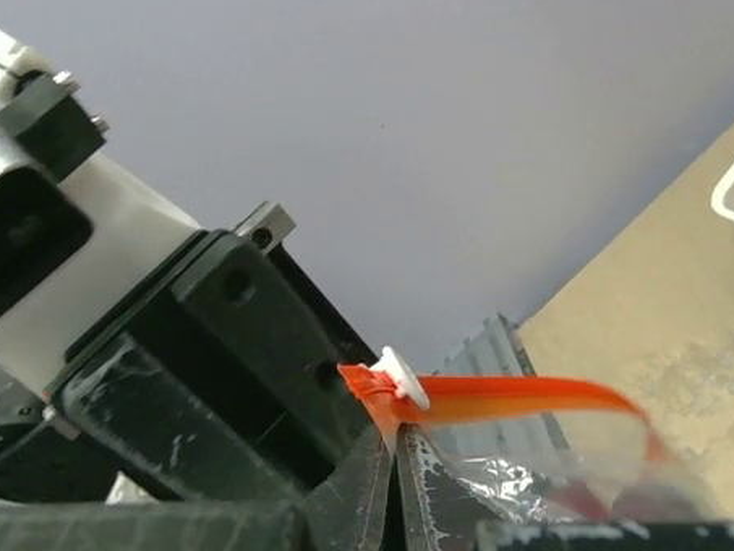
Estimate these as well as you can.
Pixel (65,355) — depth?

17.8 centimeters.

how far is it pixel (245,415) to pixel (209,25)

42.6 centimeters.

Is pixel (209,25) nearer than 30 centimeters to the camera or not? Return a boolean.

False

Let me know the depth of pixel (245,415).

17.4 centimeters.

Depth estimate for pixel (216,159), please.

58.5 centimeters.

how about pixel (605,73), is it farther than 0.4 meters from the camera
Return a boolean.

True

